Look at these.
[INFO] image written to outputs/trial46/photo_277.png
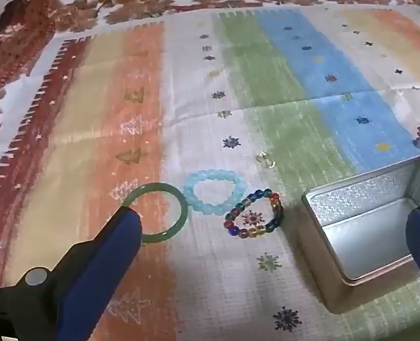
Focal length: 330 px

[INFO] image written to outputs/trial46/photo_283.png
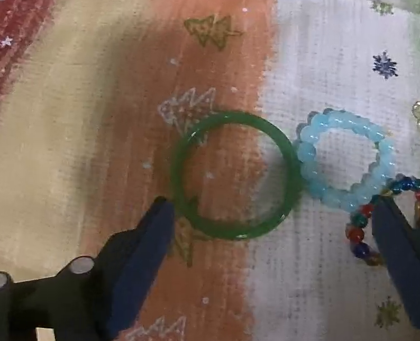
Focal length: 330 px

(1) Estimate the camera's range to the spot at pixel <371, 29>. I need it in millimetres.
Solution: 219
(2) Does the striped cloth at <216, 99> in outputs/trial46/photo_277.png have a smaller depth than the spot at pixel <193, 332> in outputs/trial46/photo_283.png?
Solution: no
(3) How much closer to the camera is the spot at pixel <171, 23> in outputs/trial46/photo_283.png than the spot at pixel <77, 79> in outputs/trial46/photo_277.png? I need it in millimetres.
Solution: 374
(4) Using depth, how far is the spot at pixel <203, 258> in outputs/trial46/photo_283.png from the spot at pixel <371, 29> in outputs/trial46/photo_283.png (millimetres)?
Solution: 212
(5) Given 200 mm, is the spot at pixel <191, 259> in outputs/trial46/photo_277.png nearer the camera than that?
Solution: no
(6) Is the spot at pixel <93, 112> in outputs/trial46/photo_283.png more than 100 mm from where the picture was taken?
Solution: yes
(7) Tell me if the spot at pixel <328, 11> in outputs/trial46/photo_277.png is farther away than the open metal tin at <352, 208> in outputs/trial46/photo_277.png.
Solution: yes
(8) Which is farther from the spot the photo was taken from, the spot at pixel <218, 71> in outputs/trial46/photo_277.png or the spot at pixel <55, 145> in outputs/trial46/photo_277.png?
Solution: spot at pixel <218, 71> in outputs/trial46/photo_277.png
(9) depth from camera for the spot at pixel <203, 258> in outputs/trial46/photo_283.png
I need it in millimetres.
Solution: 182
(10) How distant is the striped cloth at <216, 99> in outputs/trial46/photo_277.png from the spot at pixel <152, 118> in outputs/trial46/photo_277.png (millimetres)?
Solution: 104
